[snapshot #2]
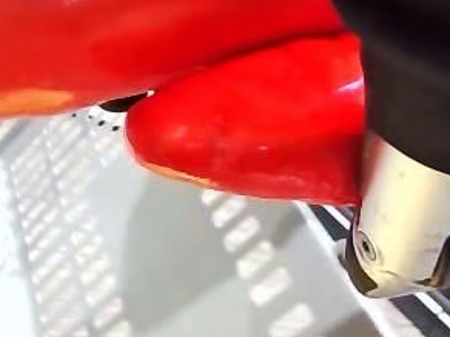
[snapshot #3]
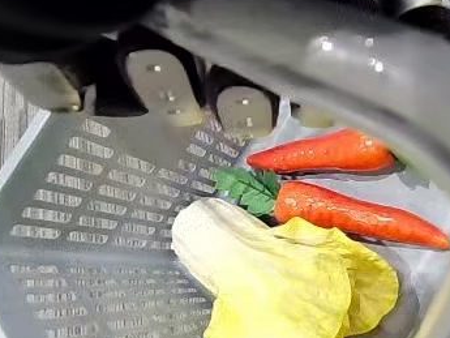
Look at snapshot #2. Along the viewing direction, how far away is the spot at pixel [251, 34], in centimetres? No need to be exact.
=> 8 cm
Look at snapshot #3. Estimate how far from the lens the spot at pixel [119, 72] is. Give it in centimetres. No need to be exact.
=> 9 cm
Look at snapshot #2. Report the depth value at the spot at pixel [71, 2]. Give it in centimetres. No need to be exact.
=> 6 cm
